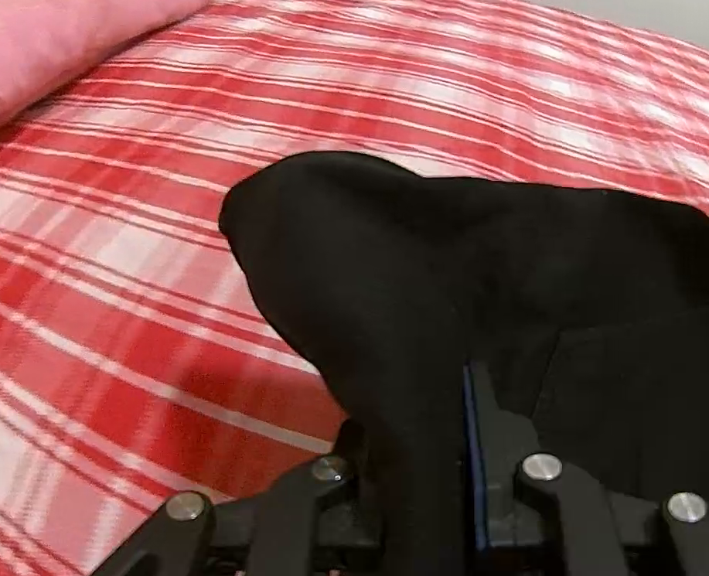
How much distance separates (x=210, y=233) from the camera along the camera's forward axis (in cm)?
31.8

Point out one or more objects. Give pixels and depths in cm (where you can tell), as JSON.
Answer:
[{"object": "black pants", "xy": [645, 318], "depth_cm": 11.8}, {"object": "red plaid bed", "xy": [158, 225], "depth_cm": 32.1}, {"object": "rolled pink blanket", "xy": [11, 39]}]

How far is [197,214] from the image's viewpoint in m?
0.332

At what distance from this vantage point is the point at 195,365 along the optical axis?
244 mm

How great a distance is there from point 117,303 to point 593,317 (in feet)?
0.854

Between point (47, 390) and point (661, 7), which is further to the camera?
point (661, 7)

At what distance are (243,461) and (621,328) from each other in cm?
17.2

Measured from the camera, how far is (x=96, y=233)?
1.016 ft

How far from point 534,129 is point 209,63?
16.14 inches

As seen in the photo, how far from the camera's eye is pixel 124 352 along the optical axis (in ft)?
0.803

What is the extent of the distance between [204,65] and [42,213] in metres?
0.312

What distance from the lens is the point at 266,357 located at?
252 millimetres

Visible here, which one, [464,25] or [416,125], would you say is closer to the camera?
[416,125]

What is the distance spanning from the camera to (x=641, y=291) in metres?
0.121

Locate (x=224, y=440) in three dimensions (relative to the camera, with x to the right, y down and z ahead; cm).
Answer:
(-6.4, 7.3, 21.6)

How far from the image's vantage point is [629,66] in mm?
747

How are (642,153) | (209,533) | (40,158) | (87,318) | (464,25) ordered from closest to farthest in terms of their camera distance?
(209,533), (87,318), (40,158), (642,153), (464,25)

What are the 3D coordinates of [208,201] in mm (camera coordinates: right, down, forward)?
(-112, -63, 344)
